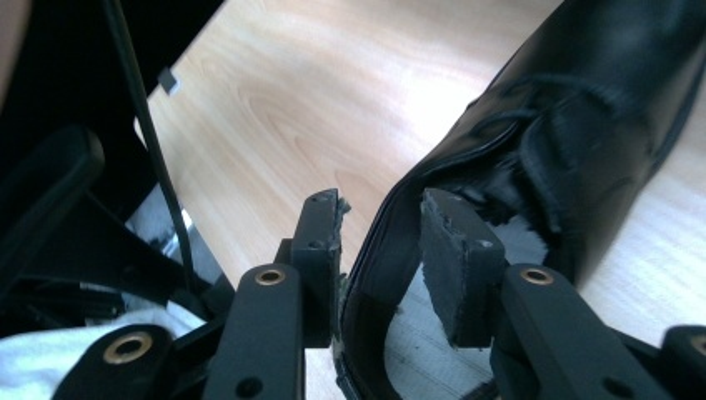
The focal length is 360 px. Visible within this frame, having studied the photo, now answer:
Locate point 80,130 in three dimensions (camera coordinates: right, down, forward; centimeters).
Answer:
(-25.9, -6.5, 34.2)

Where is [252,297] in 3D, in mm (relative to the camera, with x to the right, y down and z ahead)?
(-18, 17, 64)

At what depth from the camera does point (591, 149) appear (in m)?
0.13

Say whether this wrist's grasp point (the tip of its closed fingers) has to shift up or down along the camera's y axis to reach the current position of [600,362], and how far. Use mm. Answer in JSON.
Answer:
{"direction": "down", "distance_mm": 16}

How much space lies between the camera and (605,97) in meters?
0.14

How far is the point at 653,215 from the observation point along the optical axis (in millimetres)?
185

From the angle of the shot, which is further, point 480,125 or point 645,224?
point 645,224

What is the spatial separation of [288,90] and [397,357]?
0.837 feet

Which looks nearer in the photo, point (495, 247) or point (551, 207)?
point (495, 247)

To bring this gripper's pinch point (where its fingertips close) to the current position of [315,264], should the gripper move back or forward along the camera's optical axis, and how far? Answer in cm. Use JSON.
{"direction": "back", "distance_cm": 3.6}

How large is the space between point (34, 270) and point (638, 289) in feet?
1.52

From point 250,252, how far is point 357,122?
14.0 centimetres

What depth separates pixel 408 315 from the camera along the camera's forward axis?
0.718 feet

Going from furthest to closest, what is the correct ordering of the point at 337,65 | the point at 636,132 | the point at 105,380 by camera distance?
the point at 337,65 > the point at 636,132 > the point at 105,380

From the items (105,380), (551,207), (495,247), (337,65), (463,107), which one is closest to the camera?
(105,380)

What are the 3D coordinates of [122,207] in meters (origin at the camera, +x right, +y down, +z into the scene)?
(-0.826, 0.029, 1.294)

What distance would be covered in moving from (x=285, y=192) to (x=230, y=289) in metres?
0.10

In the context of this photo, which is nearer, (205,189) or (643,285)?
(643,285)

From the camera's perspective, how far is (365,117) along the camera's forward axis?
11.58 inches

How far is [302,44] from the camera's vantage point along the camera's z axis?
36.4 cm

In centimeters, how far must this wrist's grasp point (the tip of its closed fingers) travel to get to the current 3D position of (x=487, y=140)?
4.8

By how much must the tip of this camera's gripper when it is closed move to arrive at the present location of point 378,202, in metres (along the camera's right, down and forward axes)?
(0.010, -0.004, 0.149)

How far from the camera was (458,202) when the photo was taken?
0.311 feet

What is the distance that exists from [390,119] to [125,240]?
1.054 ft

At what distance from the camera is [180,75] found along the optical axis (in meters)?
0.46

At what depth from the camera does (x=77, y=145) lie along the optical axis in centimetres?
32.7
